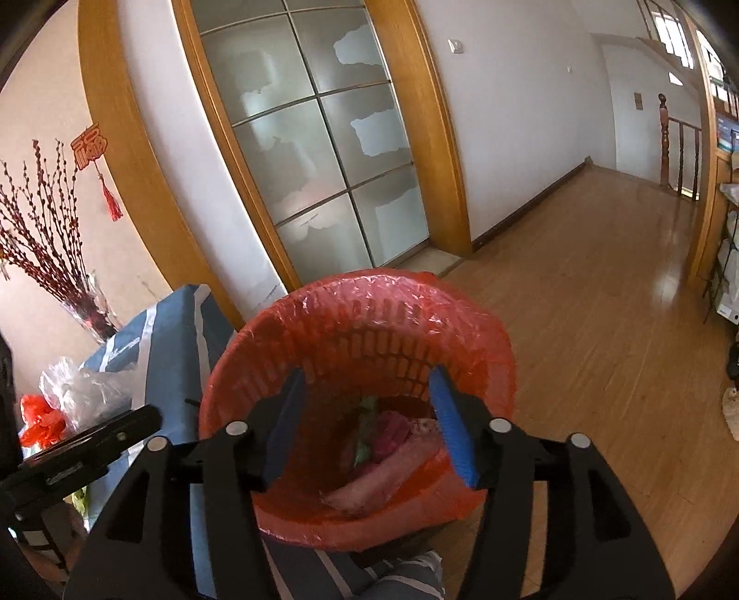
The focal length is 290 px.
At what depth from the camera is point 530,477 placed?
53 mm

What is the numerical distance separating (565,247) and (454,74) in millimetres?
1176

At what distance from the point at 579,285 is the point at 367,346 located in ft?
4.38

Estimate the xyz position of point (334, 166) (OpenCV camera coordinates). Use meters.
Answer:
(-0.165, -0.636, 1.247)

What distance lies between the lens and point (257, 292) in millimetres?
987

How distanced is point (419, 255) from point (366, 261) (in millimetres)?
367

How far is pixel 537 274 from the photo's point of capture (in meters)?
1.31

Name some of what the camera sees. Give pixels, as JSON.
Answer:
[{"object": "frosted glass door", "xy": [319, 153]}, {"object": "red mesh trash basket", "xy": [370, 296]}, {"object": "clear plastic bag", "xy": [79, 388]}]

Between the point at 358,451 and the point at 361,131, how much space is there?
137.1 cm

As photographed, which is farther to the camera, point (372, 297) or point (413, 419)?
point (413, 419)

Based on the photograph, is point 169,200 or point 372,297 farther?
point 169,200

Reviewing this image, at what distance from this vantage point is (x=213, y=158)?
0.72 metres

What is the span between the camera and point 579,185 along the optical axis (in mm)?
2038

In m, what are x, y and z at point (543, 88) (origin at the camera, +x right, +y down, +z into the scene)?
(1.371, -1.664, 1.449)

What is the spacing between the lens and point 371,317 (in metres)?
0.35

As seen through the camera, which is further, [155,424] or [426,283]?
[426,283]

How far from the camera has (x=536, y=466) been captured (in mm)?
61

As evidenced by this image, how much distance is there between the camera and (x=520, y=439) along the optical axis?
0.220ft
